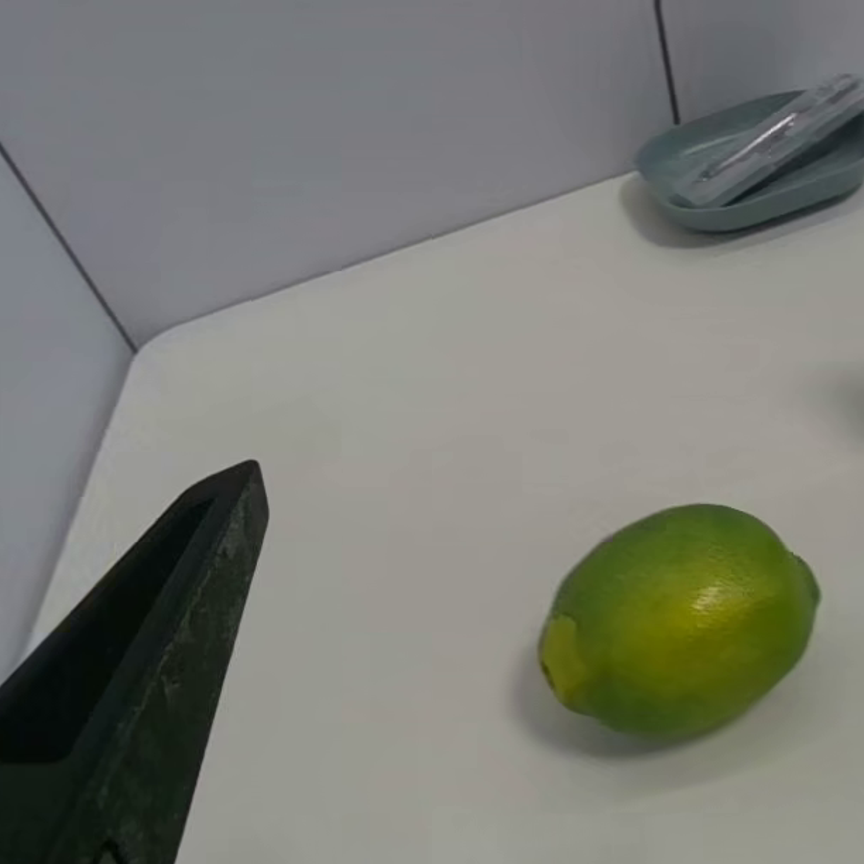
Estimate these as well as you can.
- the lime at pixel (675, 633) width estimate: 3.0 inches
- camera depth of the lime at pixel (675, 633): 10.0 inches
